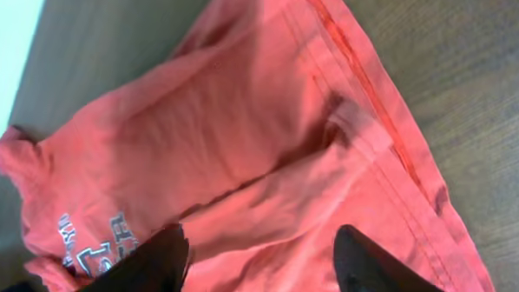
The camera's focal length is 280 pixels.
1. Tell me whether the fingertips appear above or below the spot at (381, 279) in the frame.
Above
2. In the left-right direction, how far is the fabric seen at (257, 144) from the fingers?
Left by 0.003 m
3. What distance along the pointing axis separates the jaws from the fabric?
0.140 m
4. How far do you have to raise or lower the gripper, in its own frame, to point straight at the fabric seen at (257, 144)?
Down by 0.035 m
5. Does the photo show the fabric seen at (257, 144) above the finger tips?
Yes
